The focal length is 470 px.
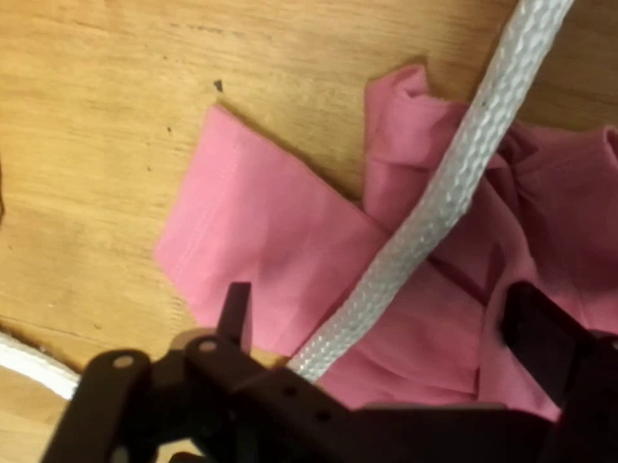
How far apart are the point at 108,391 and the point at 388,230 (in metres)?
0.11

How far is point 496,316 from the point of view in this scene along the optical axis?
0.17m

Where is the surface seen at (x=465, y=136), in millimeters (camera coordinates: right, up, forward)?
(48, 29, 147)

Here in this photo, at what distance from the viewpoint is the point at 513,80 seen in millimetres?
142

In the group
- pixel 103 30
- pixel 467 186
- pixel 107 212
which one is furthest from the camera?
pixel 107 212

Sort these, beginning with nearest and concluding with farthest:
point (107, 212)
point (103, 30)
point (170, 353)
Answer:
point (170, 353)
point (103, 30)
point (107, 212)

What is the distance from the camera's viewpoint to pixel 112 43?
174 millimetres

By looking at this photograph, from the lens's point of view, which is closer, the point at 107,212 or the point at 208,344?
the point at 208,344

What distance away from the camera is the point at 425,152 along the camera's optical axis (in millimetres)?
153

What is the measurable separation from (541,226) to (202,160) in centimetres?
12.6

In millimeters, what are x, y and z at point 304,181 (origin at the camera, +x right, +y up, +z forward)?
(-2, 19, 175)

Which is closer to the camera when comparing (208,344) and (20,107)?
(208,344)

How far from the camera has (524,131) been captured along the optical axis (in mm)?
160

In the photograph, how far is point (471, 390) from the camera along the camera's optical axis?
7.49 inches

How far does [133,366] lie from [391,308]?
108 millimetres

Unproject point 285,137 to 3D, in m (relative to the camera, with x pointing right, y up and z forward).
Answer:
(-0.009, 0.036, 0.180)

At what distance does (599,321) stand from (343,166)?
103 mm

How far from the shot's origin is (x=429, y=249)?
0.17m

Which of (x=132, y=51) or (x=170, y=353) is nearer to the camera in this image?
(x=170, y=353)

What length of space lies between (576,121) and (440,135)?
5.0 centimetres

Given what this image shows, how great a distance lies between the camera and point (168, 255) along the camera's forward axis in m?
0.21

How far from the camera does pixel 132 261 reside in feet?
0.72

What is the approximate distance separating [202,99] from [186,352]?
10.4 cm
